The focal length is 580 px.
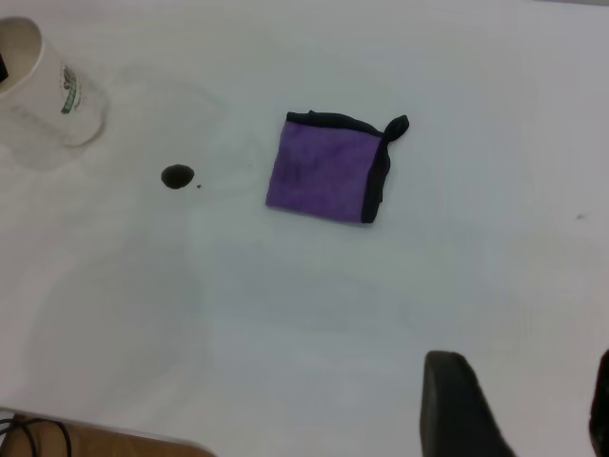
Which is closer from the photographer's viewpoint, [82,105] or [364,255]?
[364,255]

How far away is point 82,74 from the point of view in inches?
26.90

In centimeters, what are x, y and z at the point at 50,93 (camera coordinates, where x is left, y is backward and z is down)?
(23.7, -55.8, -13.4)

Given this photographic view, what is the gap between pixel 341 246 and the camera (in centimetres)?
54.5

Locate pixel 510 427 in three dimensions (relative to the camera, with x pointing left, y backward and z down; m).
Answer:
(-0.163, -0.452, 0.150)

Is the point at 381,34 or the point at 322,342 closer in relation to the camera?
the point at 322,342

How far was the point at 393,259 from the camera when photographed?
0.535 metres

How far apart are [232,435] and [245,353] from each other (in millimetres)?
67

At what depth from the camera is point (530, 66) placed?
657mm

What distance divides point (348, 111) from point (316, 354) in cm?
27.9

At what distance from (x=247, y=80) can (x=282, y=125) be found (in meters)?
0.080

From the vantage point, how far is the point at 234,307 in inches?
20.33

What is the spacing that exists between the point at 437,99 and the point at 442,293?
0.237 m

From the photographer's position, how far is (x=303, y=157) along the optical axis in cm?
59.2

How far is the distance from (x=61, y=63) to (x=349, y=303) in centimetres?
35.4

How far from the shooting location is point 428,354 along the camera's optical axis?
481 mm

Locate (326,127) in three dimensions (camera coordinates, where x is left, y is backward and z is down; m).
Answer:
(-0.029, -0.614, -0.113)

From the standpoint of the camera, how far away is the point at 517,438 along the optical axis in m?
0.448

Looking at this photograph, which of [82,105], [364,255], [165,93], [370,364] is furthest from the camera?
[165,93]

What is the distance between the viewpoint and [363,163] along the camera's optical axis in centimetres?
58.3

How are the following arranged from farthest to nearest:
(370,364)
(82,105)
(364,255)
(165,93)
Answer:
(165,93)
(82,105)
(364,255)
(370,364)

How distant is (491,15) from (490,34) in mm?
34

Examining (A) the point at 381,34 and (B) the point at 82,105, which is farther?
(A) the point at 381,34
